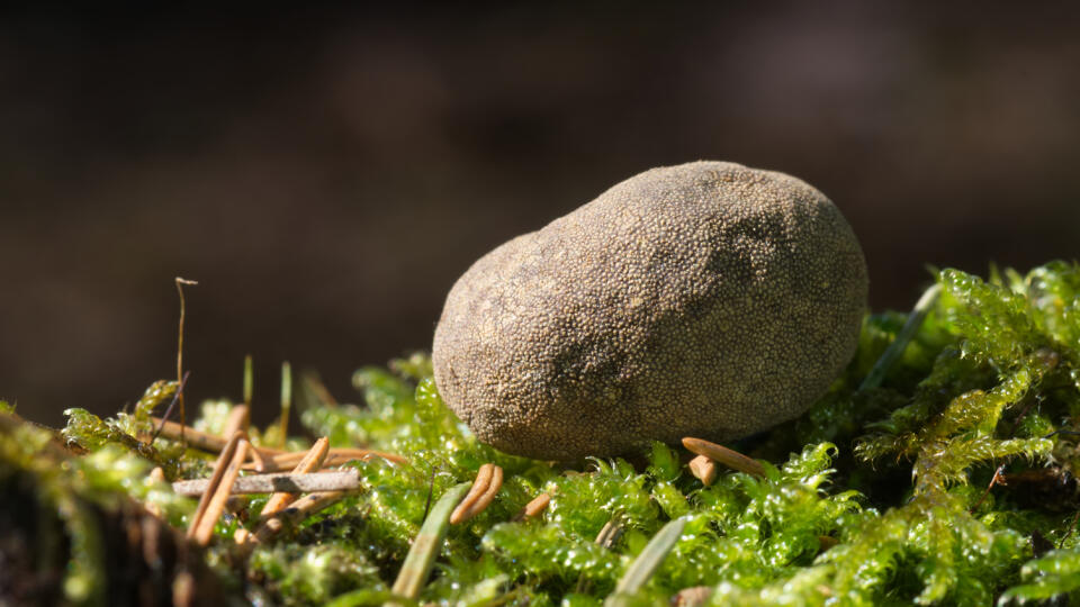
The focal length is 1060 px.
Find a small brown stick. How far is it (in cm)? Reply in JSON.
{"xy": [278, 486], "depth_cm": 7.5}
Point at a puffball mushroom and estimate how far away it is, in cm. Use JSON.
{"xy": [655, 317], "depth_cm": 7.9}
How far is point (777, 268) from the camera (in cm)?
8.1
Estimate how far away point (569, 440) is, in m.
0.082
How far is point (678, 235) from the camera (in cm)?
8.1
